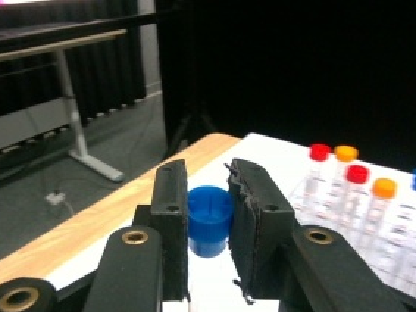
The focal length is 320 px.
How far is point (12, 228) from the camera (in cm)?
140.6
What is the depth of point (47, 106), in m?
1.646
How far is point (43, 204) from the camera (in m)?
1.548
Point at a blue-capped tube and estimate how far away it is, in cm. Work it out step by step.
Position in the image: (209, 219)
Edge pixels: (211, 186), (211, 256)
Size in the image = 256 − 186 = 70 px
Real size ≈ 2.1 cm
Distance = focal length × real size / size in the image = 320 × 2.1 / 70 = 9.6 cm
